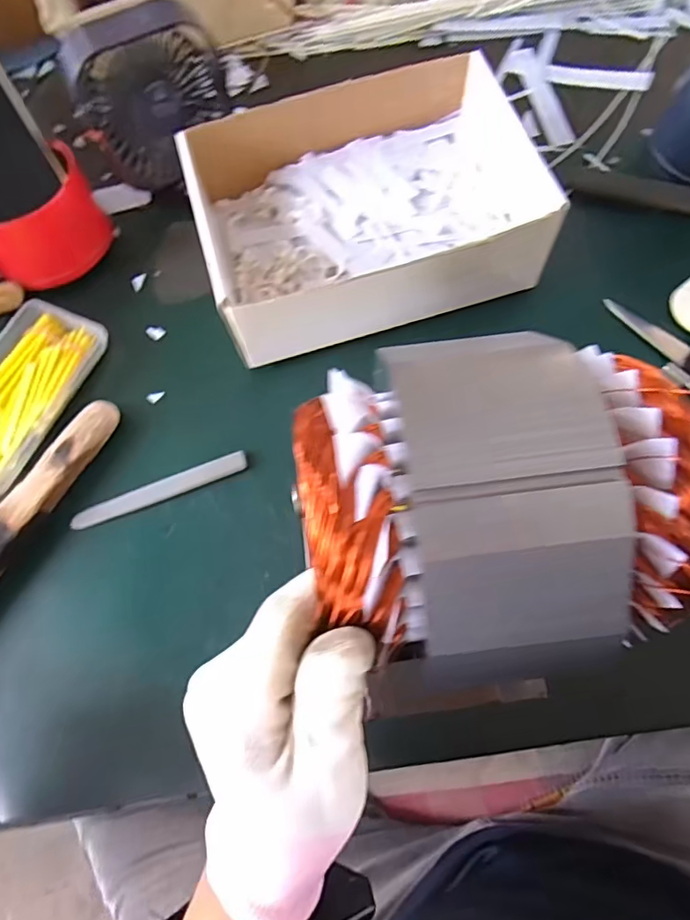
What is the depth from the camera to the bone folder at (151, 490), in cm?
39.4
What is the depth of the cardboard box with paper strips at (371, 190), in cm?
41.0
